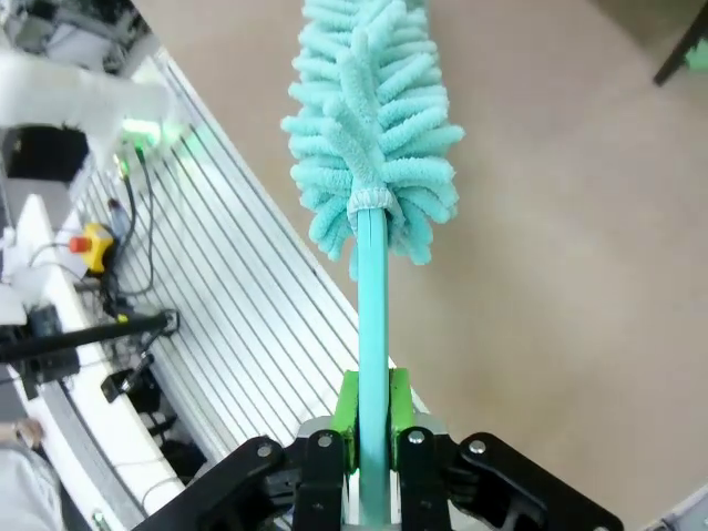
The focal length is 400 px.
How far does the camera sit from the spot at pixel (x=188, y=88)?
I'd say 0.663 m.
I'm trying to tell which is farther from the camera, the spot at pixel (x=504, y=355) or the spot at pixel (x=279, y=502).
I think the spot at pixel (x=504, y=355).
Answer this for the image: the spot at pixel (x=635, y=126) closer to the camera than the spot at pixel (x=183, y=345)?
Yep
How far is it from the spot at pixel (x=188, y=88) over to the spot at pixel (x=504, y=355)?
Somewhere around 0.693 m.
Distance of the spot at pixel (x=134, y=192) from the lens?
Roughly 0.690 m.
distance from camera to the spot at pixel (x=262, y=222)?
It's 0.609 m away.
Distance, the spot at pixel (x=635, y=126) to the spot at pixel (x=134, y=192)?
It comes to 0.797 m.
